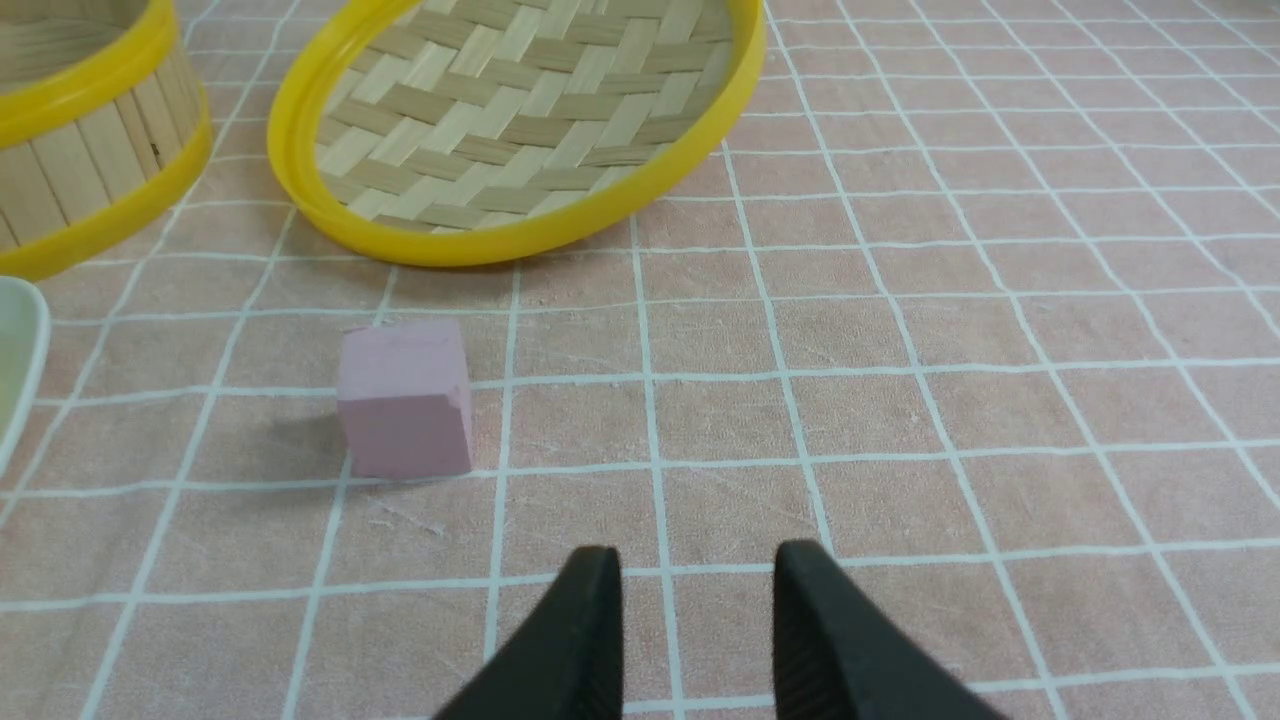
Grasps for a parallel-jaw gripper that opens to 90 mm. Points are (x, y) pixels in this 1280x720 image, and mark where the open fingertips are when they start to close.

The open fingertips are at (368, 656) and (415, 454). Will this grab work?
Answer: No

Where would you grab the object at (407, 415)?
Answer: [[321, 426], [508, 412]]

